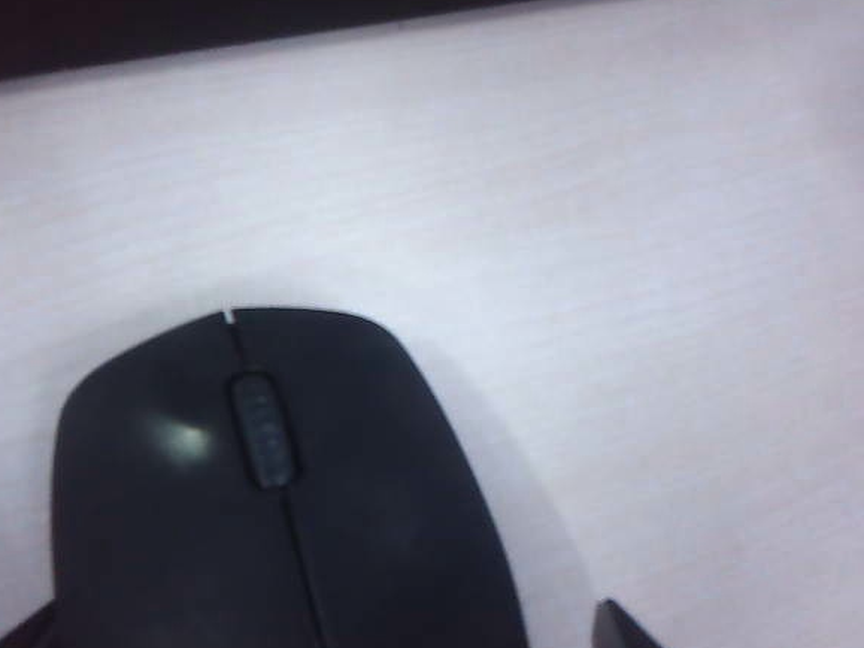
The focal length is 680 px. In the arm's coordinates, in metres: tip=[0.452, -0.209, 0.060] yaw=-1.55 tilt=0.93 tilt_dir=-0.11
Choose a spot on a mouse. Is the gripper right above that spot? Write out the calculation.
Mouse: at (284, 532)
Spot straight below the gripper: (333, 609)
Error right in the picture ≈ -0.008 m
Error up in the picture ≈ 0.009 m
Picture right, in the arm's axes = (cos(yaw), sin(yaw)) = (cos(-1.55), sin(-1.55)) = (0.021, -1.000)
Picture up, in the arm's axes = (-sin(yaw), cos(yaw)) = (1.000, 0.021)
Move = error right * picture right + error up * picture up = -0.008 * (0.021, -1.000) + 0.009 * (1.000, 0.021) = (0.009, 0.008) m
New position = tip + move = (0.452, -0.209) + (0.009, 0.008) = (0.461, -0.201) m
Length of the move = sqrt(0.009^2 + 0.008^2) = 0.012 m
Lined up (within 0.02 m)? 0.012 < 0.02, so yes
